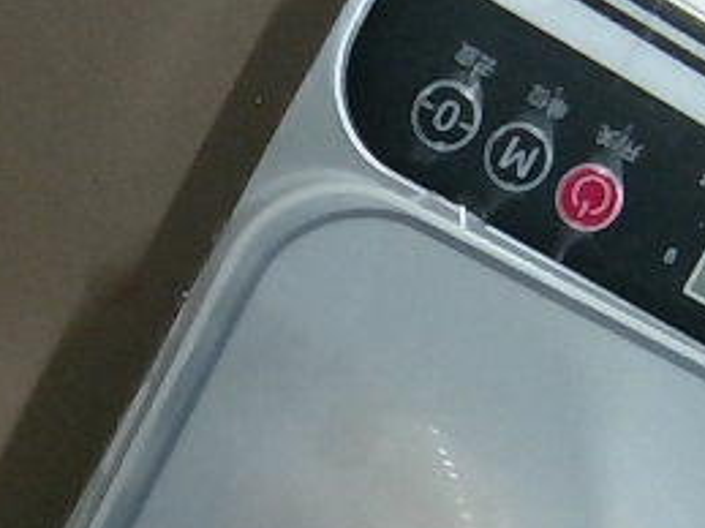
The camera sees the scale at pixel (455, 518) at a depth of 8.3 inches.
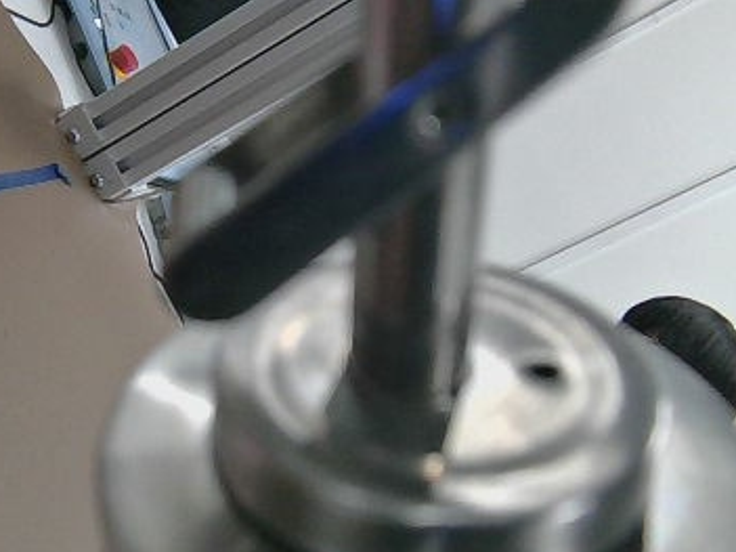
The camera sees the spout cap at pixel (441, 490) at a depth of 4.6 inches.
